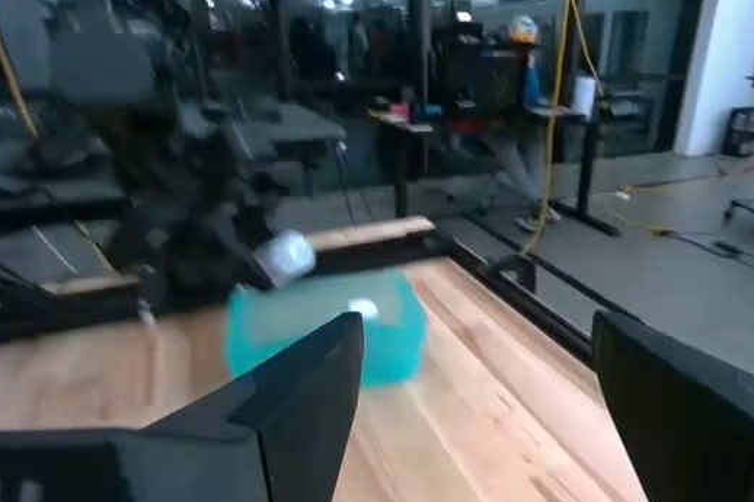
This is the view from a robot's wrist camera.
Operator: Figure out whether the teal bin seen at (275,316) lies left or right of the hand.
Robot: Left.
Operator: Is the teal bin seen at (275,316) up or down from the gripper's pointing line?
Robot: Down.
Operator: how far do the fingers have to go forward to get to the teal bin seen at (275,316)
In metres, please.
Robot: 0.341 m.
